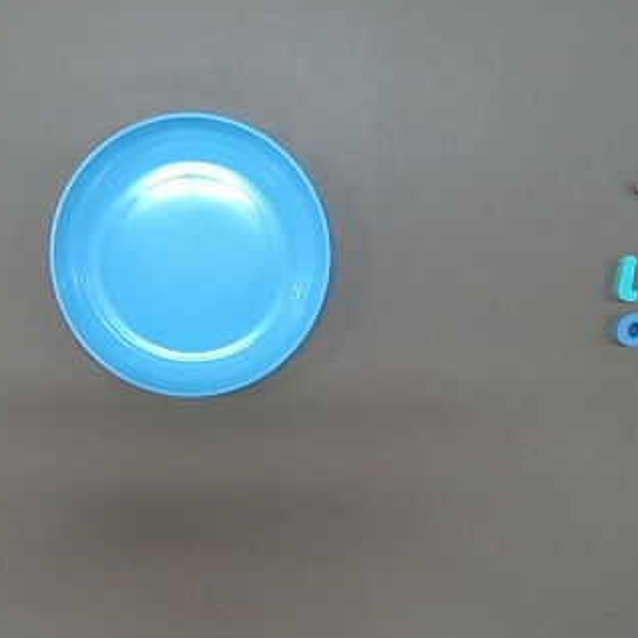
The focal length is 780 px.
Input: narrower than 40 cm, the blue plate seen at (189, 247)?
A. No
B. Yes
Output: B. Yes
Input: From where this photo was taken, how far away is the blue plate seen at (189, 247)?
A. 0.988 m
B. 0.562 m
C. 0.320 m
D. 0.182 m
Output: B. 0.562 m
